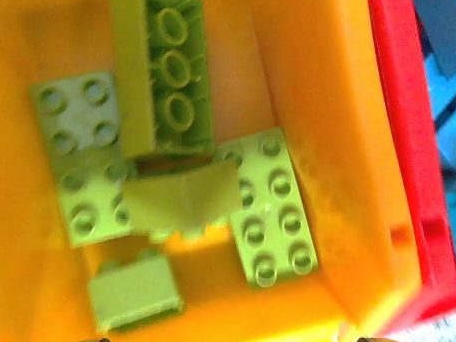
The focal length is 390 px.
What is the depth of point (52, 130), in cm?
14.5
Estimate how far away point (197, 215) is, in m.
0.131
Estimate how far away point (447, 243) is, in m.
0.112
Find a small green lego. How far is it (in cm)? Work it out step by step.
Location: (270, 229)
Opposite edges: (246, 137), (284, 279)
Span in the image = √((284 − 246)² + (279 − 137)²) = 147 px
Physical span ≈ 6.1 cm
Distance from the camera = focal length × physical span / span in the image = 390 × 6.1 / 147 = 16.2 cm
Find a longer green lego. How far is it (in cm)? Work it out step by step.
Location: (157, 18)
Opposite edges: (115, 68), (206, 60)
Span in the image = √((206 − 115)² + (68 − 60)²) = 91 px
Physical span ≈ 3.4 cm
Distance from the camera = focal length × physical span / span in the image = 390 × 3.4 / 91 = 14.6 cm
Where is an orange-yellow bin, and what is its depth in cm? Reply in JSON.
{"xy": [290, 46], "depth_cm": 13.9}
